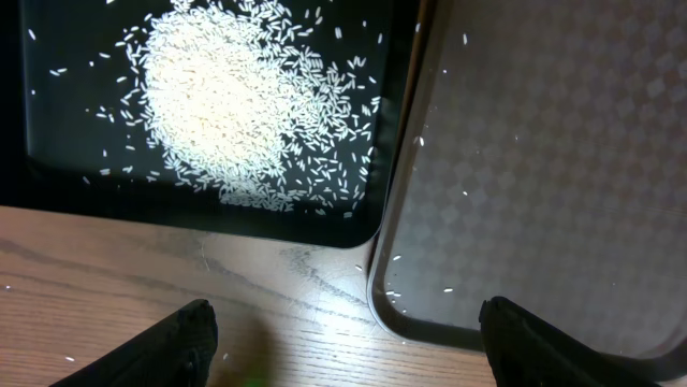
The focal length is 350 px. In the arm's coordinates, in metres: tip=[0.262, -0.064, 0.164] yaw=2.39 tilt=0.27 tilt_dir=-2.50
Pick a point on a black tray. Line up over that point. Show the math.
Black tray: pixel (50, 146)
Spot straight below the gripper: (333, 196)
Gap right in the image ≈ -0.205 m
Gap up in the image ≈ 0.037 m
Image right, in the arm's axes = (cos(yaw), sin(yaw)) = (cos(2.39), sin(2.39)) = (-0.731, 0.683)
Image up, in the arm's axes = (-sin(yaw), cos(yaw)) = (-0.683, -0.731)
Move = gap right × image right + gap up × image up = -0.205 × (-0.731, 0.683) + 0.037 × (-0.683, -0.731) = (0.125, -0.167) m
Target = tip + move = (0.262, -0.064) + (0.125, -0.167) = (0.387, -0.231) m
Distance to move = √(0.125² + (-0.167)²) = 0.209 m
Already lined up (within 0.02 m)? 0.209 ≥ 0.02, so no
